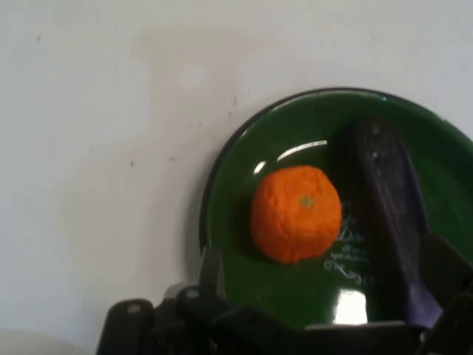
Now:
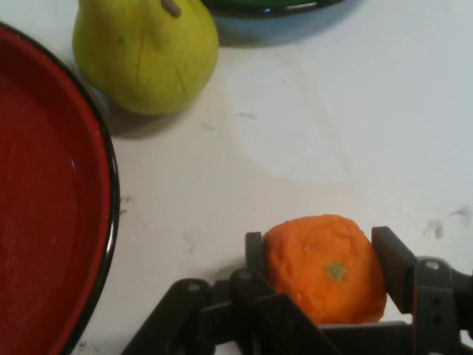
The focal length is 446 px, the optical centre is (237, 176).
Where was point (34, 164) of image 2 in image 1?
out of view
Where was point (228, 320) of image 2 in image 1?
moved
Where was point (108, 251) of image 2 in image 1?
out of view
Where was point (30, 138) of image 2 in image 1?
out of view
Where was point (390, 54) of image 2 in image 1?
out of view
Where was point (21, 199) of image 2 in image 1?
out of view
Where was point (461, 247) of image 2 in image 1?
out of view
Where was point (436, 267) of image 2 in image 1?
moved
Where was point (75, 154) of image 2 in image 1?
out of view
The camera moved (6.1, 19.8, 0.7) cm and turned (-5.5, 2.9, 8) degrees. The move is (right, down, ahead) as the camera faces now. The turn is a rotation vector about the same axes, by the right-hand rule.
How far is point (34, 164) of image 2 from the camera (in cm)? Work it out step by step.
Match in image 1: out of view, so can't triangulate
Depth ≈ 24.8 cm
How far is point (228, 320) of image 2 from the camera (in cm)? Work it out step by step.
Match in image 1: it moved, so can't triangulate
Depth ≈ 12.7 cm
